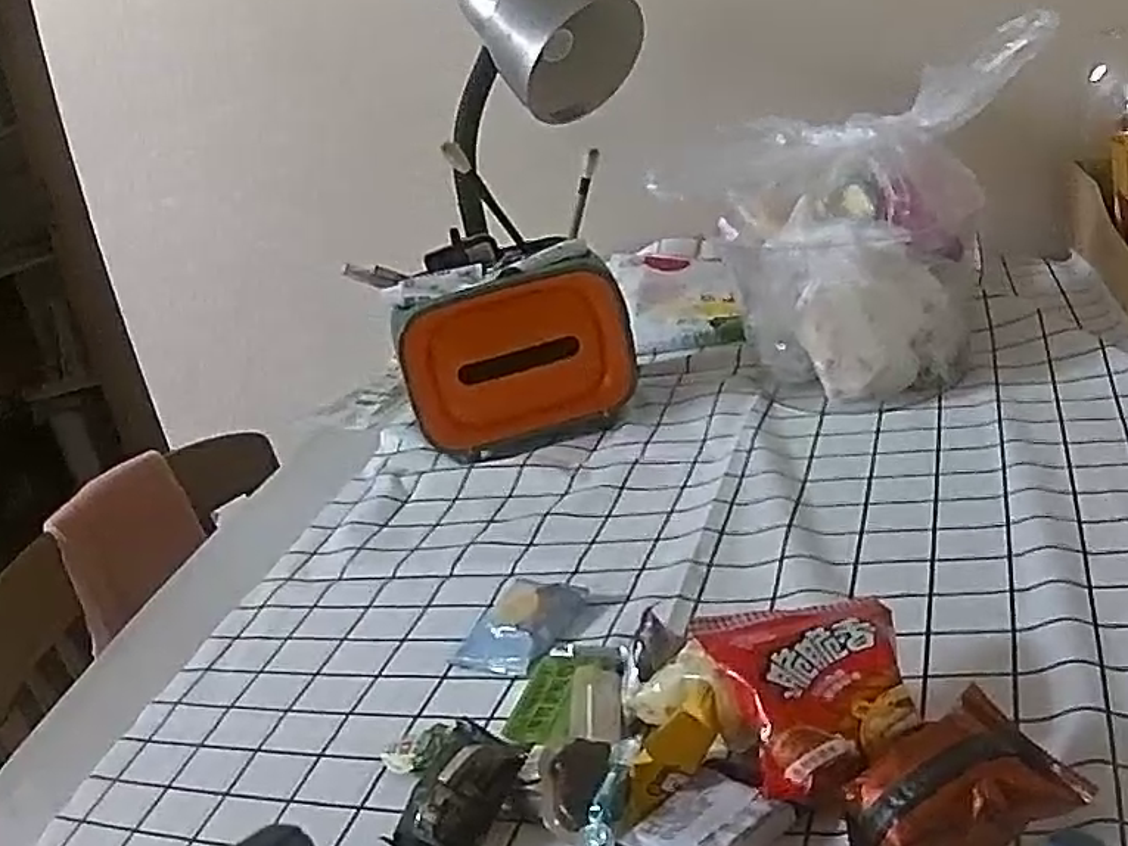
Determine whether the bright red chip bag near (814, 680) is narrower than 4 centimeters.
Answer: no
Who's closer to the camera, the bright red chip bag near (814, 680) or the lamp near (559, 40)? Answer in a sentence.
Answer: Of the bright red chip bag near (814, 680) and the lamp near (559, 40), the camera is closer to the bright red chip bag.
